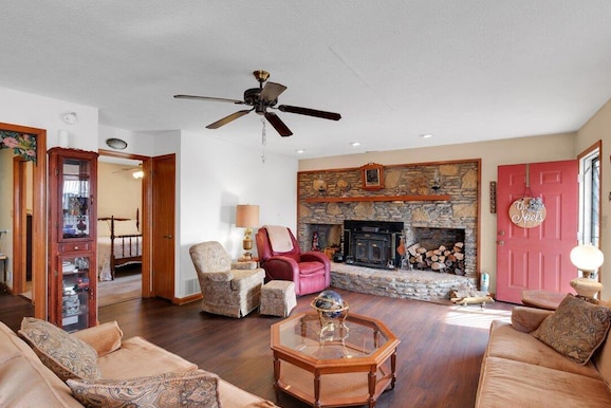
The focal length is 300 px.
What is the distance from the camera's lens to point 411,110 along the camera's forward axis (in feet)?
10.7

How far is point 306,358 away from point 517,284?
3748 millimetres

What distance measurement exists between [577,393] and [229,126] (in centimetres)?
407

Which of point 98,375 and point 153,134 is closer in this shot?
point 98,375

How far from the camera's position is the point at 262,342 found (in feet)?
9.89

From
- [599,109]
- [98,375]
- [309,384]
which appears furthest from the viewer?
[599,109]

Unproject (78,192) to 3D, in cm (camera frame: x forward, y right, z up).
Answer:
(330, -242, 11)

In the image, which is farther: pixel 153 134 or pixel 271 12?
pixel 153 134

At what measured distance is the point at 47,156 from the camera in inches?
124

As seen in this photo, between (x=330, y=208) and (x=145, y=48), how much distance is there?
177 inches

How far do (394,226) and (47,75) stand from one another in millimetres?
4896

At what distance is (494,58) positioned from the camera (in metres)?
2.12

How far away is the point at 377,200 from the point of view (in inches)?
217

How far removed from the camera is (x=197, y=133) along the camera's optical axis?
4.50 m

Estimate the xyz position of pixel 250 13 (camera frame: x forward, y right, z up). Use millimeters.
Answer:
(1722, -309, 1071)

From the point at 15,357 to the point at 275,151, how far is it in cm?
496

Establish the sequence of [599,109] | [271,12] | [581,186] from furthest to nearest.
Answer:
[581,186] > [599,109] > [271,12]

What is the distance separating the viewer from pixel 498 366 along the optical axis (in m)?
1.77

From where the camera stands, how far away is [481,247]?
4585 mm

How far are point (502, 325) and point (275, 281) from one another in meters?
2.60

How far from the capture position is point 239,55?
2173 mm

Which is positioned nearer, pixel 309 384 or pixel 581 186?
pixel 309 384

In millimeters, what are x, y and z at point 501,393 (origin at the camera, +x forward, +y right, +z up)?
(1502, 1025, -991)
